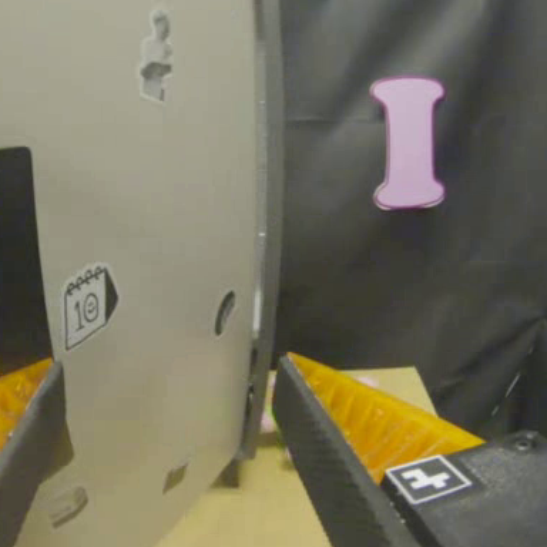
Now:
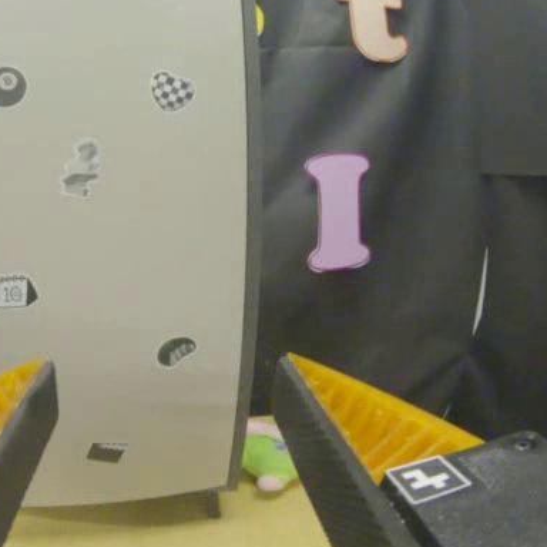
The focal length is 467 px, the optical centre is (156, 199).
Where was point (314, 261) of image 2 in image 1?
[380, 196]
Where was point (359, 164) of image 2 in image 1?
[432, 90]
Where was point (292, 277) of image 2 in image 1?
[357, 213]
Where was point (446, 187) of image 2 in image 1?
[529, 123]
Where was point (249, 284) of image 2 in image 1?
[268, 218]
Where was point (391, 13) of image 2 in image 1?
out of view
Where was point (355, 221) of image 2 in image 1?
[428, 154]
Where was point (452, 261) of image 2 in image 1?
[534, 209]
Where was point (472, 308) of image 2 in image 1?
out of view
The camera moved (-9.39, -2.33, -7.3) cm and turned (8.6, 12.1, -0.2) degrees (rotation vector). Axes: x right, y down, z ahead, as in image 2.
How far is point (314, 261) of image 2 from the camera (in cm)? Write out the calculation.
Same point in image 1: (380, 196)
Lens distortion: too large to triangulate
Depth ≈ 106.4 cm
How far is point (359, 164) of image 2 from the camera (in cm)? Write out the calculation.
Same point in image 1: (432, 90)
Lens distortion: too large to triangulate
Depth ≈ 104.9 cm
